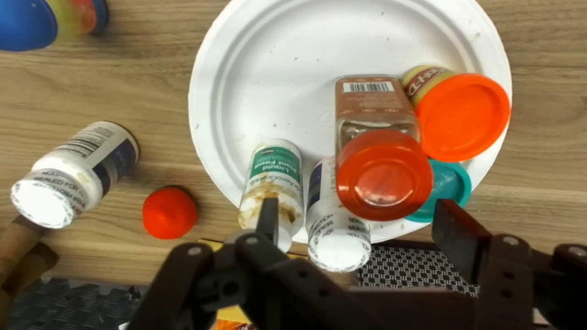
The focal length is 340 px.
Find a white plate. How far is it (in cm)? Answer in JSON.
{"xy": [282, 45], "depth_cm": 22.5}
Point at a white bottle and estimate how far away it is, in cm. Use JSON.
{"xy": [74, 174], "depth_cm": 22.2}
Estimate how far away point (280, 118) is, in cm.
25.5
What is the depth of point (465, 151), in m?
0.196
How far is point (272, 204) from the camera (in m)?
0.148
